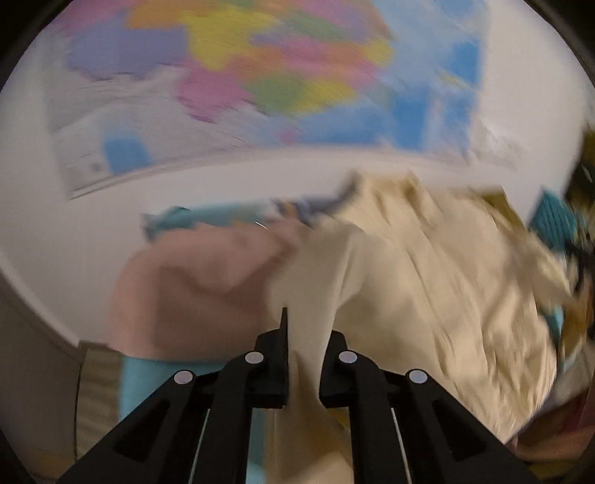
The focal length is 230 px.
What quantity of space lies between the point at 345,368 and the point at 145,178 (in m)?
0.500

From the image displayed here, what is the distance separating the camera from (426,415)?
0.156 feet

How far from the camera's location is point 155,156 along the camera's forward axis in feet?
1.166

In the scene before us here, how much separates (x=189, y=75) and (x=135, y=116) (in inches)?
5.30

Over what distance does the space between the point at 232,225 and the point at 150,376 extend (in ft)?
1.014

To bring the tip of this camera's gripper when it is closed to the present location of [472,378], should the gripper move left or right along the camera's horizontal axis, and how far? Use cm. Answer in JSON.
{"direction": "right", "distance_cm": 22.4}

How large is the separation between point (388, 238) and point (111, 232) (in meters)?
0.654

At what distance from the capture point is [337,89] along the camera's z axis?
0.301 m

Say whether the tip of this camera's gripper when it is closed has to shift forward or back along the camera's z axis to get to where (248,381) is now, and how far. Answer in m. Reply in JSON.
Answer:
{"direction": "back", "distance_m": 0.063}

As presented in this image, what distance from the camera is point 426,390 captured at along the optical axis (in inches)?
2.25

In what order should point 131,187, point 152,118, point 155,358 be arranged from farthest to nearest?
point 131,187
point 152,118
point 155,358

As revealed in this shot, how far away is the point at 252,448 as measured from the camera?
17.9 centimetres

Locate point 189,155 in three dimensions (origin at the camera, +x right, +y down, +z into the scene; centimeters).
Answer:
(-20.2, -19.2, 36.6)

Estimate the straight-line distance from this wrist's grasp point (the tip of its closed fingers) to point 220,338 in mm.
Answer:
176

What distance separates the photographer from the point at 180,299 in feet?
0.945

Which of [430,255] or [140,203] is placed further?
[140,203]

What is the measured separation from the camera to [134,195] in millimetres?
405

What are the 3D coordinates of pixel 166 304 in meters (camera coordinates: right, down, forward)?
(-0.185, 0.064, 0.283)

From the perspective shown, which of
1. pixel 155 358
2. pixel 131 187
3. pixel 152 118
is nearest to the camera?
pixel 155 358

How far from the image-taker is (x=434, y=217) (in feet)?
1.280

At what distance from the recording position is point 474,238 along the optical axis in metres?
0.333

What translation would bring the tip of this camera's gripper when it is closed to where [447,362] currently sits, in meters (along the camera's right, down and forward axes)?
(0.185, 0.093, 0.093)

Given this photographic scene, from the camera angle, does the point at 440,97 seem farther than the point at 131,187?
No

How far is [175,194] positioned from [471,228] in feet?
1.921

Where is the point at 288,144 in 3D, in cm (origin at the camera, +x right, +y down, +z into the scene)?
(-1.8, -20.0, 36.9)

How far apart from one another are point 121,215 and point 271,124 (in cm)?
41.1
